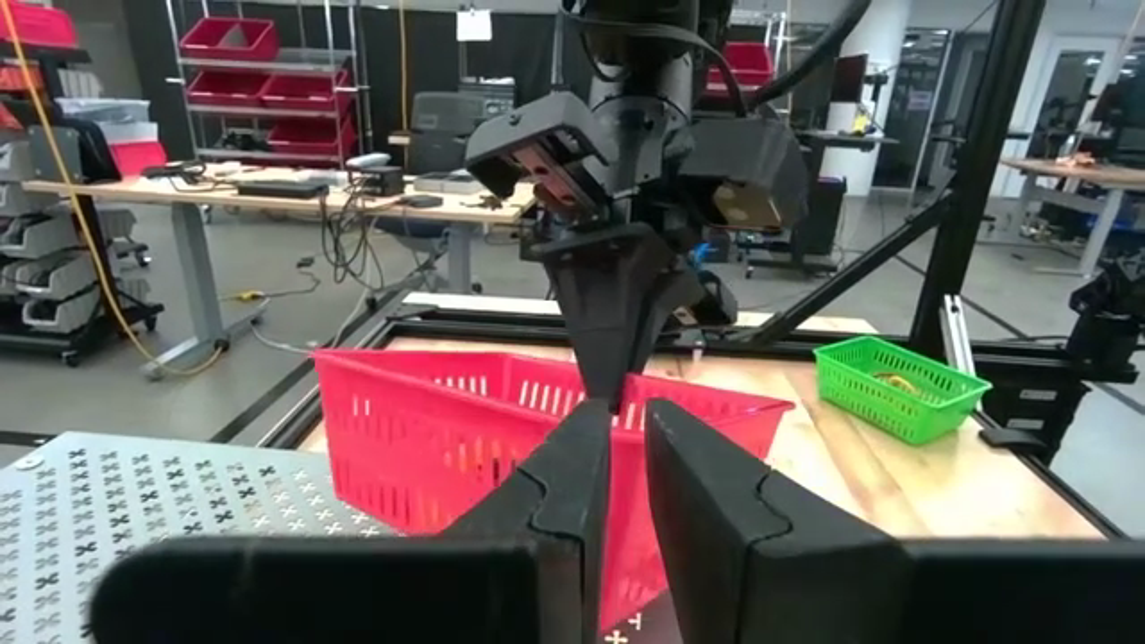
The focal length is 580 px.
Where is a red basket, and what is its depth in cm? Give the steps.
Pixel: (224, 38)
Opposite edges: (181, 39), (278, 39)
Size in pixels = 278 - 181 = 97 px
Physical size ≈ 69.3 cm
Depth = focal length * physical size / size in pixels = 580 * 69.3 / 97 = 414.4 cm
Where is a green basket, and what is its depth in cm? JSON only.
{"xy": [924, 412], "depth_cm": 58.5}
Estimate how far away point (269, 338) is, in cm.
270.6
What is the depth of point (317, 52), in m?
4.14
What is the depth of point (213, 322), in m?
2.56
